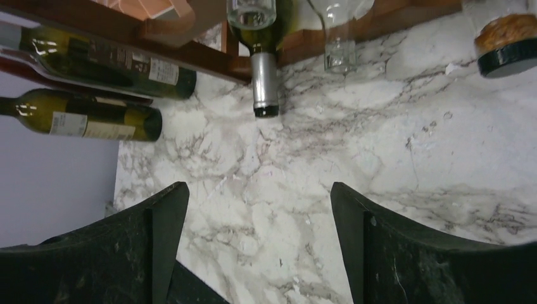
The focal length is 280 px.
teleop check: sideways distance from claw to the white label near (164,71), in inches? left: 6.2 in
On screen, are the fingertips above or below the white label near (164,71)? below
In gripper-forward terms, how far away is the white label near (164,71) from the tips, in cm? ~28.9 cm
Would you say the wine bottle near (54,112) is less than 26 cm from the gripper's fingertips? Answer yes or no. no
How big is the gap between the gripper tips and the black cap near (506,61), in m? ~0.151 m
